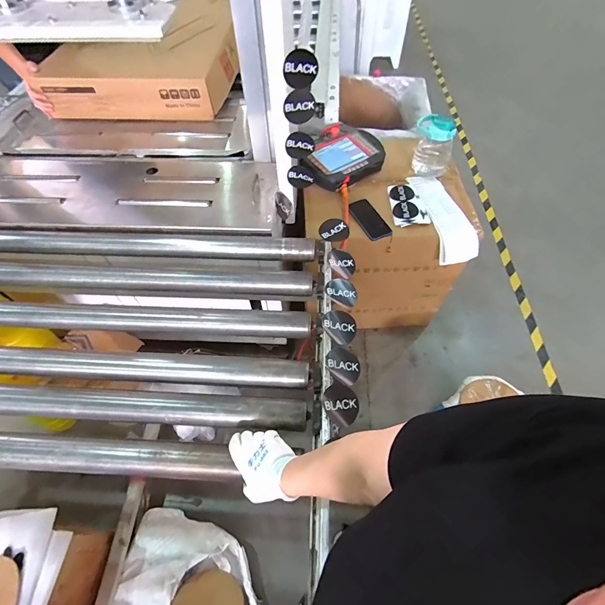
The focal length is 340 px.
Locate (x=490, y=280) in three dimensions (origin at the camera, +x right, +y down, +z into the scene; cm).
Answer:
(89.3, -10.5, 162.0)

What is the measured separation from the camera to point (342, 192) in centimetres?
111.5

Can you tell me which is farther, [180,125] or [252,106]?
[180,125]

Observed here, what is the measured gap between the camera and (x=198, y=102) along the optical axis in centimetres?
110.1

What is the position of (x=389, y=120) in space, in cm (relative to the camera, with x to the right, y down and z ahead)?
(45.7, -95.7, 179.7)

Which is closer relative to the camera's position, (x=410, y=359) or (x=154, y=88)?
(x=154, y=88)

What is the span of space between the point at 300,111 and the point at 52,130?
3.225 ft

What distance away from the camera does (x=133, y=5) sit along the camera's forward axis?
0.696 metres

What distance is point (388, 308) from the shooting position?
136.3 centimetres

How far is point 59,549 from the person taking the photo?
82.5cm

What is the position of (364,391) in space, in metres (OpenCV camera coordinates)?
(0.240, 0.348, 1.330)

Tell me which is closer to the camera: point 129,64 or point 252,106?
point 252,106

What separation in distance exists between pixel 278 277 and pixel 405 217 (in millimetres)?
509

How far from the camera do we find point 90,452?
59.2 cm

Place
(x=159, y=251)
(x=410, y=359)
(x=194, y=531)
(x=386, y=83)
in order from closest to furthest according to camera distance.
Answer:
(x=159, y=251) → (x=194, y=531) → (x=410, y=359) → (x=386, y=83)

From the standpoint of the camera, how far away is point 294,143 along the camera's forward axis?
2.837 feet

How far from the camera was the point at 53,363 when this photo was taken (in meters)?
0.684

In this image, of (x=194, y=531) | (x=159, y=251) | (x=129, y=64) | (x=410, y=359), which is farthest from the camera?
(x=410, y=359)

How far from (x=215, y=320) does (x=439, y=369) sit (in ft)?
3.458

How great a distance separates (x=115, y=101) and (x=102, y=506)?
143.0 cm

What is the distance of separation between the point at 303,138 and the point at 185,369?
2.027 feet

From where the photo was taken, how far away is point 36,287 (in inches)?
32.78

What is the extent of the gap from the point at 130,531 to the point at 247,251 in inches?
36.62
